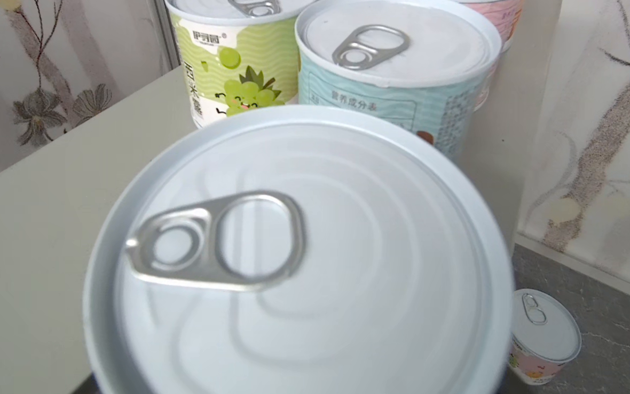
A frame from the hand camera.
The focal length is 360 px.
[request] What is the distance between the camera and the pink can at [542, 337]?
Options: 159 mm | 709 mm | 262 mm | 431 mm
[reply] 431 mm
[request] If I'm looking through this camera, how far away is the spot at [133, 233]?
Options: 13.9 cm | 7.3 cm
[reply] 7.3 cm
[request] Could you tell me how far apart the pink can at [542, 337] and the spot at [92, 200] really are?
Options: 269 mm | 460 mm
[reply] 460 mm
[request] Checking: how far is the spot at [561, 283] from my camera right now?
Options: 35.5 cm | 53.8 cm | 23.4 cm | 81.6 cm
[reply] 53.8 cm
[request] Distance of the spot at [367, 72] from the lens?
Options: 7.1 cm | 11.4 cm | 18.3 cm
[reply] 11.4 cm
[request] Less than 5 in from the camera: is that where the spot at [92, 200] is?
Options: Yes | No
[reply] No
